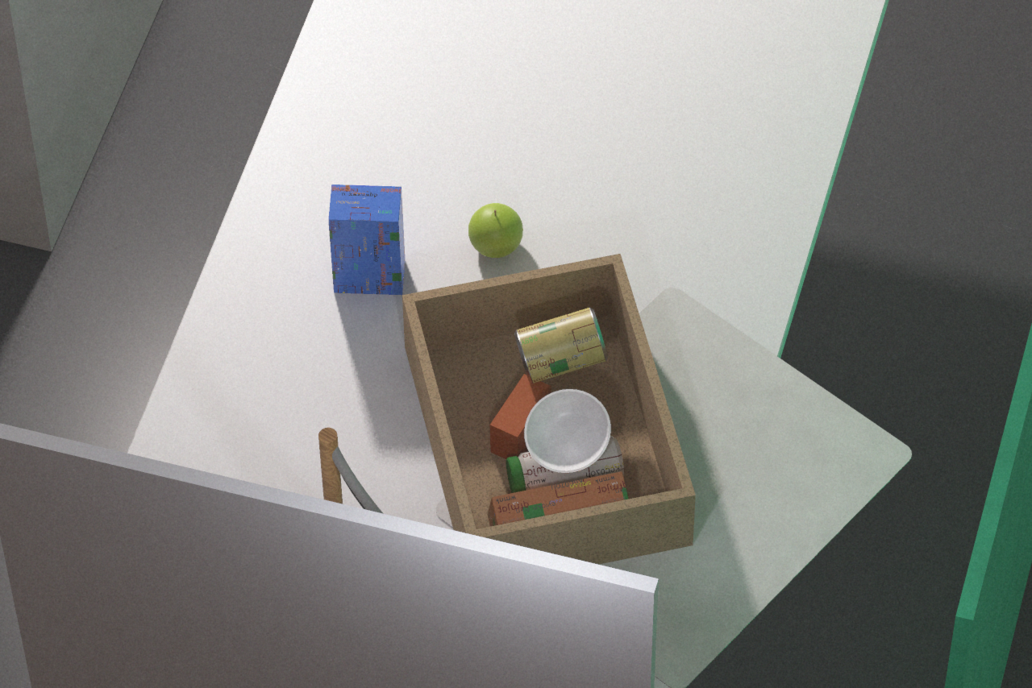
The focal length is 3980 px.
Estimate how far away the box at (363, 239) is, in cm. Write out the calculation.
Actual size: about 9.9 cm
Edge pixels: (330, 239), (403, 239)
Apparent size = 403 - 330 = 73 px
Depth = focal length * actual size / apparent size = 3980 * 9.9 / 73 = 539.8 cm
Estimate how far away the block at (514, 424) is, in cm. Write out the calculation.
Actual size: about 10.5 cm
Edge pixels: (501, 456), (531, 383)
Apparent size = sqrt((531 - 501)^2 + (456 - 383)^2) = 79 px
Depth = focal length * actual size / apparent size = 3980 * 10.5 / 79 = 529.0 cm
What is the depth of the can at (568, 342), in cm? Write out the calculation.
Actual size: about 10.9 cm
Edge pixels: (521, 357), (600, 333)
Apparent size = sqrt((600 - 521)^2 + (357 - 333)^2) = 83 px
Depth = focal length * actual size / apparent size = 3980 * 10.9 / 83 = 522.7 cm
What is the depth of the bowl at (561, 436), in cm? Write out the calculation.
Actual size: about 11.3 cm
Edge pixels: (537, 461), (598, 400)
Apparent size = sqrt((598 - 537)^2 + (461 - 400)^2) = 86 px
Depth = focal length * actual size / apparent size = 3980 * 11.3 / 86 = 523.0 cm
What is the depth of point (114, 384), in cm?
630.7
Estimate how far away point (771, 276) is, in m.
5.474
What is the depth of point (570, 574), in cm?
455.8
